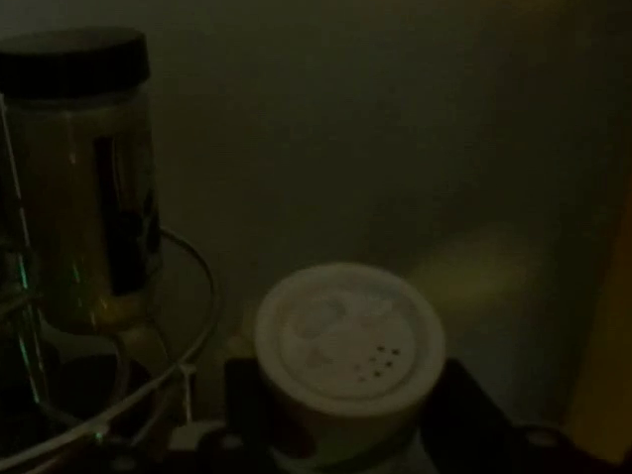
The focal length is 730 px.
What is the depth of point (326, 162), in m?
0.332
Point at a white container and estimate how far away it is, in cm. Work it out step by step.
Position in the image: (349, 331)
Opposite edges: (261, 368), (416, 428)
Apparent size = sqrt((416 - 261)^2 + (428 - 368)^2) = 166 px
Real size: about 3.6 cm
Depth = focal length * real size / apparent size = 730 * 3.6 / 166 = 15.8 cm
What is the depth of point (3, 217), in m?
0.232
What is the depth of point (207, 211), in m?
0.386
